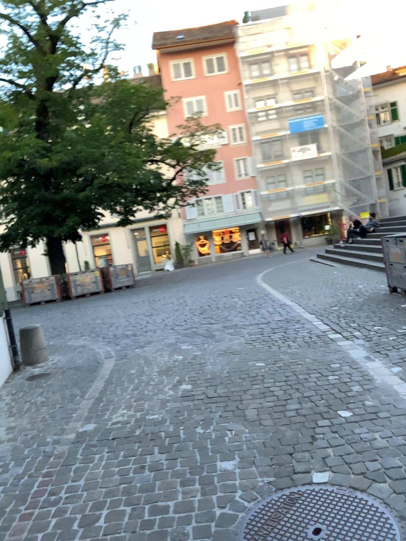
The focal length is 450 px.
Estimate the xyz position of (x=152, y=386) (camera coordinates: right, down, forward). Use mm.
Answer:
(-459, 1127, 4180)

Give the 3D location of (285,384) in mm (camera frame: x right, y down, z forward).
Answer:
(712, 1025, 3867)

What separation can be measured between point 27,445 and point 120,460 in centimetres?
83

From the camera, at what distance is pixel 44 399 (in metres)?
4.17

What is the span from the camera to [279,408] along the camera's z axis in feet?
11.1

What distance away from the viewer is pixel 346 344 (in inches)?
189

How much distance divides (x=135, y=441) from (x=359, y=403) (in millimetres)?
1613

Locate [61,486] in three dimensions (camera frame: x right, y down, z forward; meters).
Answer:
(-0.82, 1.30, 2.66)

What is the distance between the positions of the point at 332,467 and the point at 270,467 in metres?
0.34

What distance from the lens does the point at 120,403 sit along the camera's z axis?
12.7 feet

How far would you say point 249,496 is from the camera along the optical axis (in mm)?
2311

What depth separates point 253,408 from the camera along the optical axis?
136 inches

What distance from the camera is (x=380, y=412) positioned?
3.07 m

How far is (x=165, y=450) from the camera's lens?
293 cm

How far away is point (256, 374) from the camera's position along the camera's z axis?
425 centimetres
